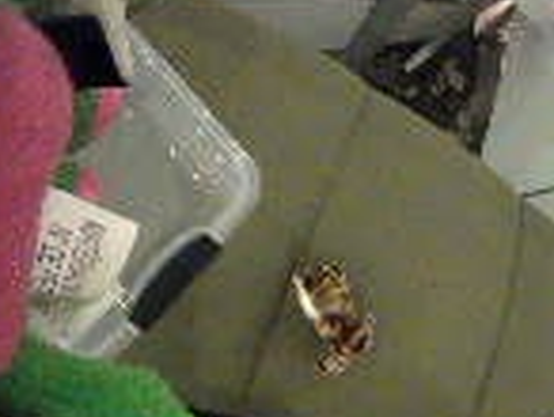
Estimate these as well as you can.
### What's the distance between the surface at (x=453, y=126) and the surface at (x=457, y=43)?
Roughly 218 cm in a straight line.

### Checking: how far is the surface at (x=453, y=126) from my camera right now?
That's 424 cm.

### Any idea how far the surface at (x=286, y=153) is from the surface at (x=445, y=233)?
~40 cm

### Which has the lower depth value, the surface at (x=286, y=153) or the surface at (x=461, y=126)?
The surface at (x=286, y=153) is nearer.

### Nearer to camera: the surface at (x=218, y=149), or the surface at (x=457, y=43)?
It looks like the surface at (x=218, y=149) is nearer.

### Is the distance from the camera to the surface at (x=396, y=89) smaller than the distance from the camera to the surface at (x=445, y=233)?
Nope.

